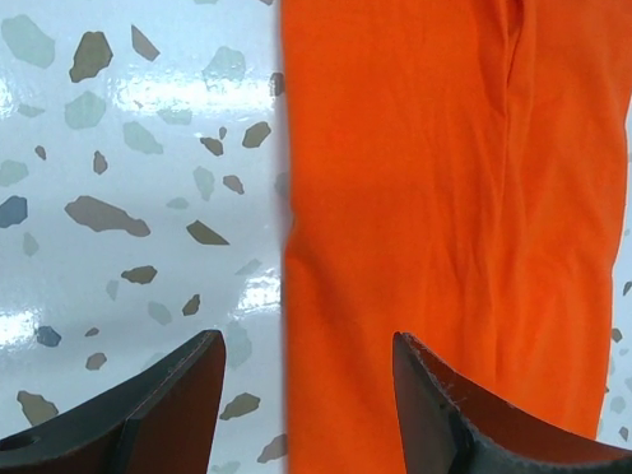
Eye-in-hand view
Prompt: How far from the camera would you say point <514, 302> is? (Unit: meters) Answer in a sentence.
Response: Point <514, 302> is at a depth of 0.261m.

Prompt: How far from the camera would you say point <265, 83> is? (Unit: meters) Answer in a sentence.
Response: Point <265, 83> is at a depth of 0.213m.

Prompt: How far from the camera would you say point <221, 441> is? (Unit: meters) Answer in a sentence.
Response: Point <221, 441> is at a depth of 0.226m.

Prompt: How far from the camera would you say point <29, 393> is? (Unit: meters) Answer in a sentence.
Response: Point <29, 393> is at a depth of 0.196m.

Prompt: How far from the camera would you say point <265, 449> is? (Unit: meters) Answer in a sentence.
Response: Point <265, 449> is at a depth of 0.234m.

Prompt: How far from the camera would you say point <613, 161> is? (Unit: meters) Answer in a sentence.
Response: Point <613, 161> is at a depth of 0.275m.

